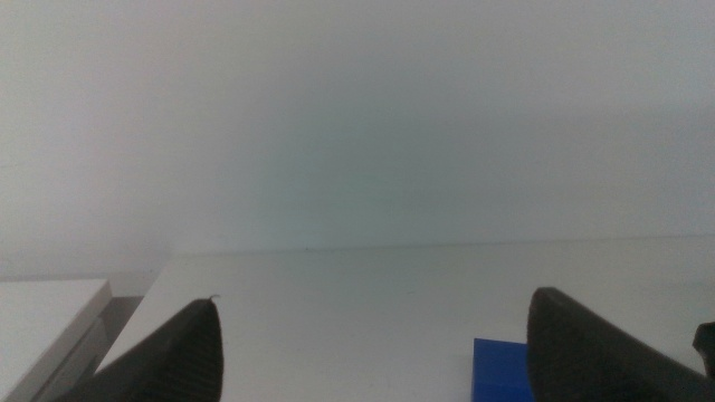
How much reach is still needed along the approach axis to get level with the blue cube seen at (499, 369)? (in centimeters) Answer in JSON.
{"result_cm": 19}
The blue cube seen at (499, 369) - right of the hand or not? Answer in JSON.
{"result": true}
